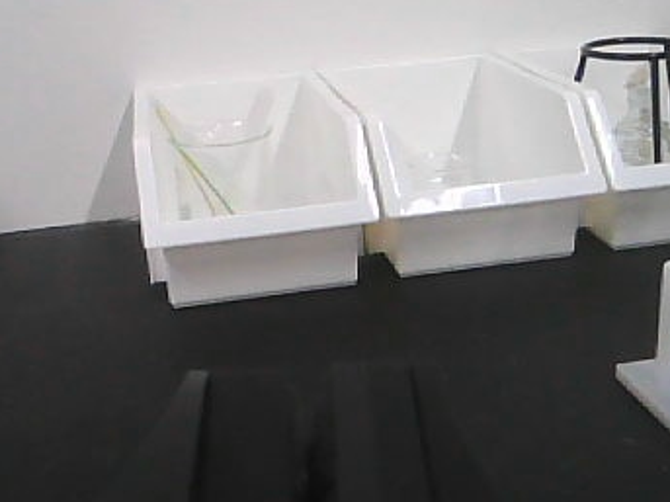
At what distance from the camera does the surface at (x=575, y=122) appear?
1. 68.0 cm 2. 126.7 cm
1.
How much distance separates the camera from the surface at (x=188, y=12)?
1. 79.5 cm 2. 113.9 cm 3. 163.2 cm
1.
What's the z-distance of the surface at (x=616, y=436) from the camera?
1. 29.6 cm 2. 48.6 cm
2.
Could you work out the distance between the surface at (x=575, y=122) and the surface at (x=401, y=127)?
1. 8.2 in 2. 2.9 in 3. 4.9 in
1.
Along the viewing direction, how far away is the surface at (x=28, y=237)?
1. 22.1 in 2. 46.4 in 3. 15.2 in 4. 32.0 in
4.
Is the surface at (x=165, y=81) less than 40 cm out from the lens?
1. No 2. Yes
1.
